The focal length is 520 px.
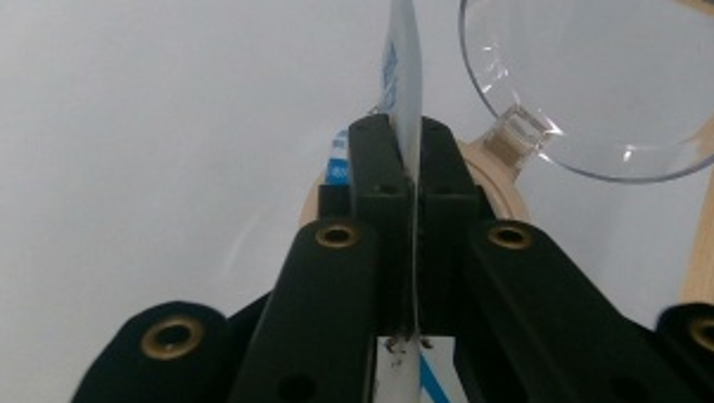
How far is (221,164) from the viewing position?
27.1 cm

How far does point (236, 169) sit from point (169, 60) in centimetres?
7.6

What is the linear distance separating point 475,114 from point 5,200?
0.250 m

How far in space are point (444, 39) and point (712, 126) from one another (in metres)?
0.193

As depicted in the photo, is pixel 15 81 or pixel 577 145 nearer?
pixel 577 145

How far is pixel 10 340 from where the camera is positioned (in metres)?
0.243

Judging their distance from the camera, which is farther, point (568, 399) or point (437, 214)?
point (437, 214)

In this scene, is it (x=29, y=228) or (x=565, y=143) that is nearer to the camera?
(x=565, y=143)

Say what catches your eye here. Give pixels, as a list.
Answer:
- wooden ring [504, 186]
- clear round cup [620, 41]

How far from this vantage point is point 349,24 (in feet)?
0.975

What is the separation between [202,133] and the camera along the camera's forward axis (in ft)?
0.901

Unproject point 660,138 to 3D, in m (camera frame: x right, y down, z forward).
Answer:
(0.083, -0.017, 0.139)

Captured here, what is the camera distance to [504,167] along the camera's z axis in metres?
0.181

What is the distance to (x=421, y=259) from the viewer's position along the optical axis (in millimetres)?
89

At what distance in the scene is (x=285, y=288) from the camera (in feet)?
0.224

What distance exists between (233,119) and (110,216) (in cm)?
7.9

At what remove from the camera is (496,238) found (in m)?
0.079

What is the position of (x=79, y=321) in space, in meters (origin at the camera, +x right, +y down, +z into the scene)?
(-0.131, 0.056, 0.247)
